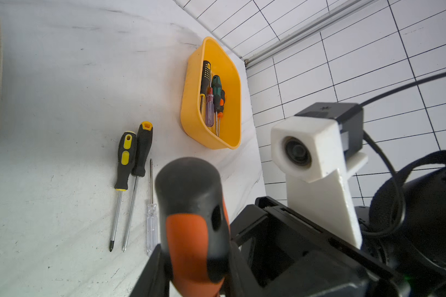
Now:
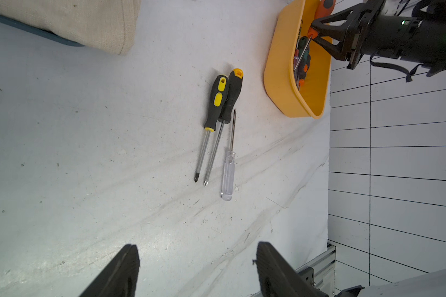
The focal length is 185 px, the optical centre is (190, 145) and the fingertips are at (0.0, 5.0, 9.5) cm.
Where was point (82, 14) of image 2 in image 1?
out of view
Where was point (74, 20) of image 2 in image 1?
out of view
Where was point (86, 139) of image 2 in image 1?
out of view
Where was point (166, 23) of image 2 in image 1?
[52, 93]
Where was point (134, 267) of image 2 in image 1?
out of view
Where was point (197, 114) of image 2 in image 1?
[104, 176]
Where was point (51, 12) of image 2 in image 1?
out of view
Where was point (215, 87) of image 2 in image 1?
[121, 146]
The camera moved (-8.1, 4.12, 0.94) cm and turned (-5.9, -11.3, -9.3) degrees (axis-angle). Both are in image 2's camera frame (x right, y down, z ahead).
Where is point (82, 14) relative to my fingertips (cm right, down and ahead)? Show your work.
Match in image 1: out of view, so can't triangulate
Depth by eye: about 16.9 cm
Right of the camera: about -10.0 cm
Down from the camera: about -11.2 cm
From the fingertips = (right, down, depth) - fingertips = (-10.0, -11.2, 16.9) - (0.0, 5.0, 9.5) = (-10.0, -16.2, 7.4) cm
Between the fingers? no
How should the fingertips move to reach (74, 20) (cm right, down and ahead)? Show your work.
Match in image 1: out of view, so can't triangulate
Depth by eye: about 16.5 cm
Right of the camera: about -10.4 cm
Down from the camera: about -10.5 cm
From the fingertips = (right, down, depth) - fingertips = (-10.4, -10.5, 16.5) - (0.0, 5.0, 9.5) = (-10.4, -15.5, 7.0) cm
Between the fingers? no
